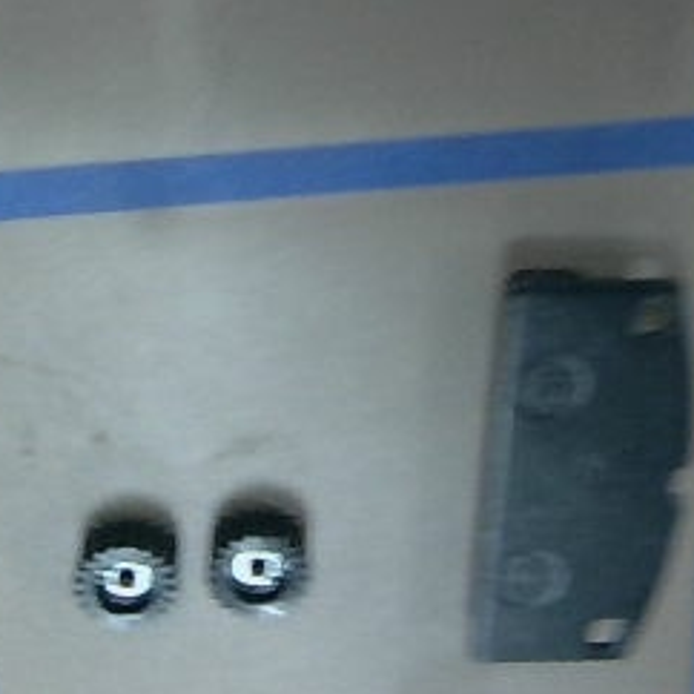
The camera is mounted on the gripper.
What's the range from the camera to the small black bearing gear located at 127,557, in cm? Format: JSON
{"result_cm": 28}
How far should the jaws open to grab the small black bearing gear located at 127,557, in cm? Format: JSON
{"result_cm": 2}
